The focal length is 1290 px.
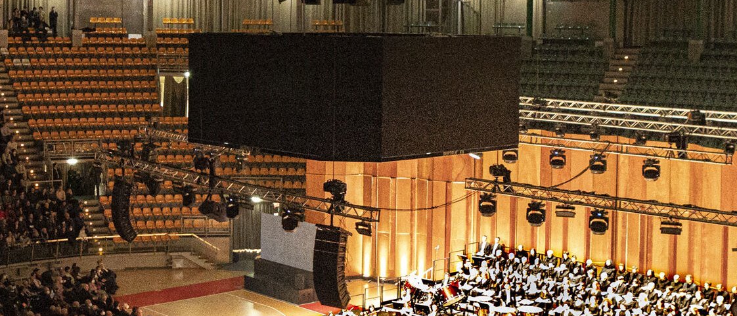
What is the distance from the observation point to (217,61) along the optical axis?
1511cm

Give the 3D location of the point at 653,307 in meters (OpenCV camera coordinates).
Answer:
(5.48, 2.92, 25.72)

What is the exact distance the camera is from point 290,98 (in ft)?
46.9

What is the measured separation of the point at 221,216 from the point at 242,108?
1092 cm

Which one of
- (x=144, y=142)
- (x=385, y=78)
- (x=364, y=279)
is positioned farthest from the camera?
(x=364, y=279)

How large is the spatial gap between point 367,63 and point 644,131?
1440cm

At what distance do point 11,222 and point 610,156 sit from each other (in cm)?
1400

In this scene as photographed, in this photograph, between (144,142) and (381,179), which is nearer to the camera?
(144,142)

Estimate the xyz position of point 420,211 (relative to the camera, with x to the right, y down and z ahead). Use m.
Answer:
(1.29, 1.36, 33.22)

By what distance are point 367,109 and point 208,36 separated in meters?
2.66

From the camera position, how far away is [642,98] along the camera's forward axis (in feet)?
102

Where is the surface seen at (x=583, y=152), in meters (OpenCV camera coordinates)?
(5.05, -0.13, 31.37)

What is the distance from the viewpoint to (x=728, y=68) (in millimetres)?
31191

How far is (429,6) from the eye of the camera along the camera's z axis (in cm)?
3690

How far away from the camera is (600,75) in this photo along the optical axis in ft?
109

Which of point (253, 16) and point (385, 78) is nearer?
point (385, 78)

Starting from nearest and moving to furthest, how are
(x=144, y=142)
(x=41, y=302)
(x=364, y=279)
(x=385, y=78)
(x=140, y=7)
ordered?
1. (x=385, y=78)
2. (x=41, y=302)
3. (x=144, y=142)
4. (x=364, y=279)
5. (x=140, y=7)

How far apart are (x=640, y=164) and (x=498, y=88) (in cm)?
1590

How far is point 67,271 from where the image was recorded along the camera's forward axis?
25.1 metres

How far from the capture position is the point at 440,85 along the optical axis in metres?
14.3

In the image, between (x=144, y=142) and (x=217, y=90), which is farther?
(x=144, y=142)

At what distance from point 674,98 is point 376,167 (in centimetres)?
791

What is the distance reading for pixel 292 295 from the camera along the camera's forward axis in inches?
1152
